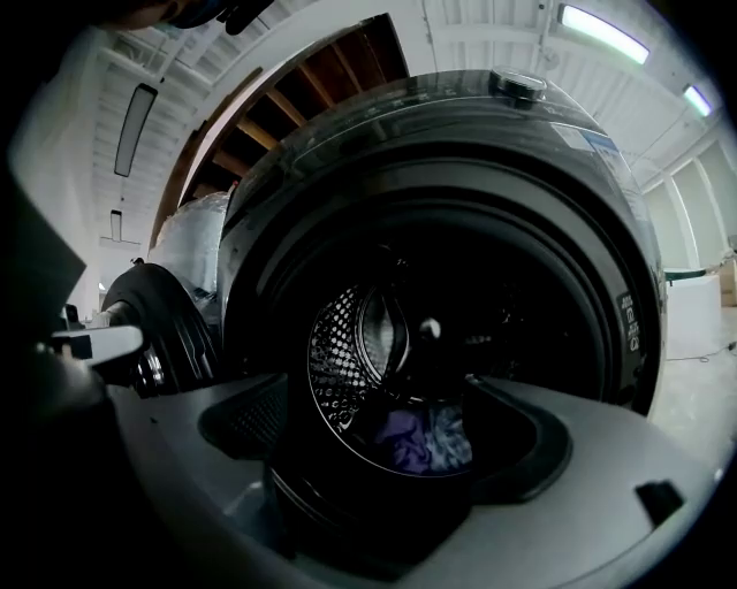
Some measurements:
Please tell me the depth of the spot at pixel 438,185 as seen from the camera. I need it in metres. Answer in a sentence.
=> In this image, the depth of the spot at pixel 438,185 is roughly 0.115 metres.
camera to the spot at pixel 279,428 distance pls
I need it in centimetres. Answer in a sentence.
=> In this image, the depth of the spot at pixel 279,428 is roughly 6.1 centimetres.
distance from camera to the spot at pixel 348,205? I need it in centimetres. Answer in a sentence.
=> From where the picture was taken, the spot at pixel 348,205 is about 14.2 centimetres away.
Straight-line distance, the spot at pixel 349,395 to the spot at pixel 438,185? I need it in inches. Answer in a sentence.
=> Going straight from the spot at pixel 349,395 to the spot at pixel 438,185 covers 20.8 inches.
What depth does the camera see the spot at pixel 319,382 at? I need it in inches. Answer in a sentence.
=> Looking through the camera, the spot at pixel 319,382 is about 15.7 inches away.
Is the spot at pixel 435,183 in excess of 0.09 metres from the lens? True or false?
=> True.
